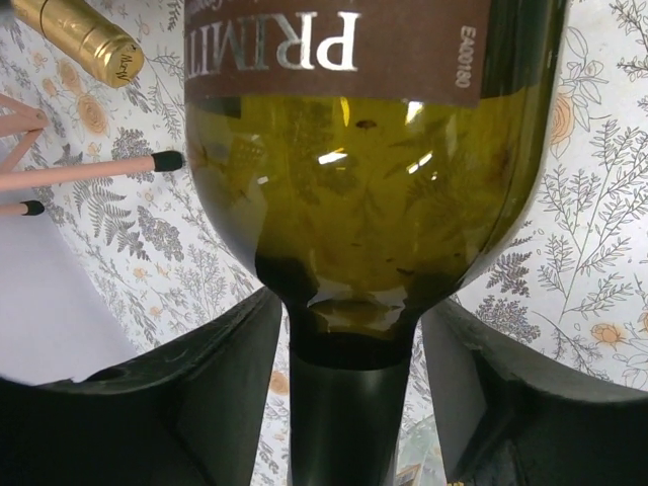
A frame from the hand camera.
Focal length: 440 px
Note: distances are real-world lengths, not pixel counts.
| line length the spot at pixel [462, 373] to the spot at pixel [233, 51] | 80 millimetres |
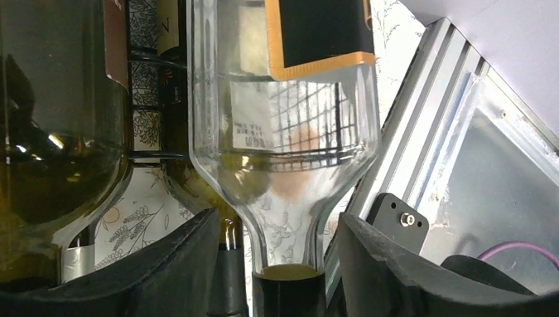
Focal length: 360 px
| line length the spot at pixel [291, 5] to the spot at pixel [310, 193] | 62 millimetres |
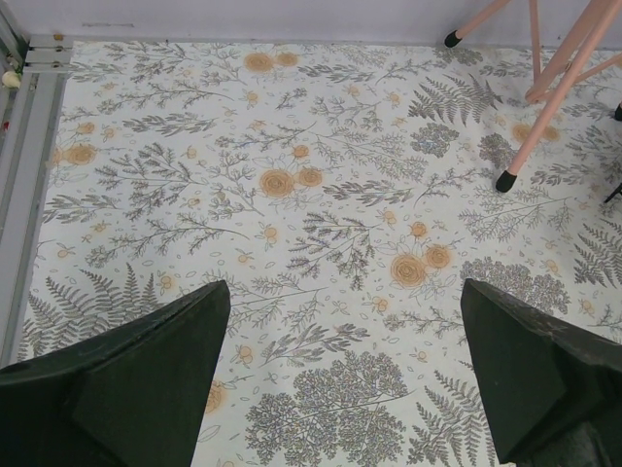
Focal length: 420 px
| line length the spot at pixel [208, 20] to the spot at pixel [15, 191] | 329 millimetres |
